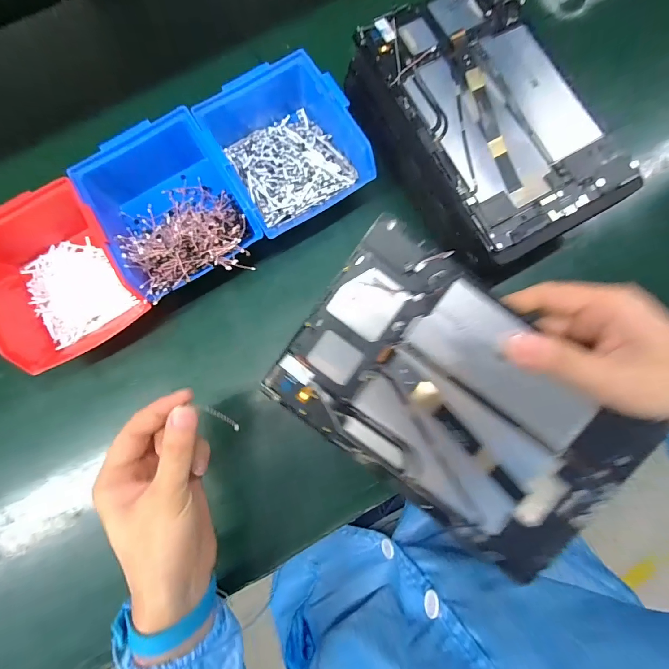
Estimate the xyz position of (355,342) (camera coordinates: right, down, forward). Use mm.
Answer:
(15, 6, 251)

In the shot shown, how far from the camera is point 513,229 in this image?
295mm

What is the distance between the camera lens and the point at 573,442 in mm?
243

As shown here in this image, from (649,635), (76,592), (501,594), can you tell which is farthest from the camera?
(76,592)

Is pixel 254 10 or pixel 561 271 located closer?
pixel 561 271

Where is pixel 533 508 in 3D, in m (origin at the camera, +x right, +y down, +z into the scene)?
(0.141, 0.123, 0.253)

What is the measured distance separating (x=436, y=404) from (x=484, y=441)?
0.045m

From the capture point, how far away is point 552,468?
0.819 feet

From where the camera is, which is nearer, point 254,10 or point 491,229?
point 491,229

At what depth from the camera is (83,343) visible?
1.117ft

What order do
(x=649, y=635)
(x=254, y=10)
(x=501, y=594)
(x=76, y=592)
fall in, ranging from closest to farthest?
1. (x=649, y=635)
2. (x=501, y=594)
3. (x=76, y=592)
4. (x=254, y=10)

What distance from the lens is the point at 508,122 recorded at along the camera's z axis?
0.315 m

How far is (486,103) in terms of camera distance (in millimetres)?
310

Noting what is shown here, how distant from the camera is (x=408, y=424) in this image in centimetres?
25.2

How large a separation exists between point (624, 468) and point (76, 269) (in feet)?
1.629

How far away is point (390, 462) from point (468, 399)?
0.235ft

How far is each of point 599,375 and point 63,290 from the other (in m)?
0.459

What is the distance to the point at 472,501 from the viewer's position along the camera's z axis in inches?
10.06

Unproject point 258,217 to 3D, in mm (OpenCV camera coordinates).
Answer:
(-67, -104, 317)

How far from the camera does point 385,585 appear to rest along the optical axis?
380 millimetres

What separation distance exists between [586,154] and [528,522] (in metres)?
0.299

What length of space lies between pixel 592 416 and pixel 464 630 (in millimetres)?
183

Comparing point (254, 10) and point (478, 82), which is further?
point (254, 10)
